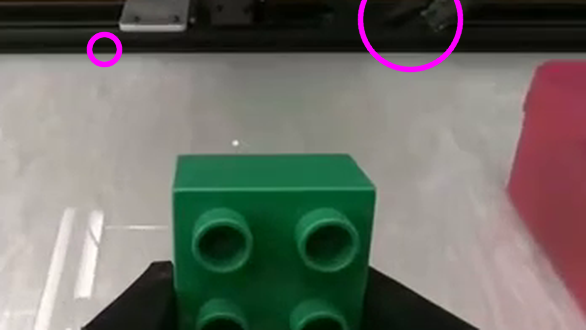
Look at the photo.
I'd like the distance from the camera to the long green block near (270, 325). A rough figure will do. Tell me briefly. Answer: Roughly 0.09 m.
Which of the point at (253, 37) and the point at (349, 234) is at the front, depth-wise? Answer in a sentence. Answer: That's the point at (349, 234).
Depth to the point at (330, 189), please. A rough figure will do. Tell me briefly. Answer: 0.09 m, roughly.
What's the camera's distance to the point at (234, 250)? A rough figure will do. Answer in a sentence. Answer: I'd estimate 0.09 m.
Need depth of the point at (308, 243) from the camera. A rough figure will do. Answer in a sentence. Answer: The point at (308, 243) sits about 0.09 m away.
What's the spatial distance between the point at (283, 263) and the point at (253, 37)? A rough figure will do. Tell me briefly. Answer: Approximately 0.34 m.
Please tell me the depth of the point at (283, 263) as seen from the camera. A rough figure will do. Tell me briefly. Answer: Roughly 0.09 m from the viewpoint.
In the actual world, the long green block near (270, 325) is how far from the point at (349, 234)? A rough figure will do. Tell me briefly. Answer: Looks like 0.02 m.
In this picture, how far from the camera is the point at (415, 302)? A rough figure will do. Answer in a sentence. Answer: It's roughly 0.09 m from the lens.
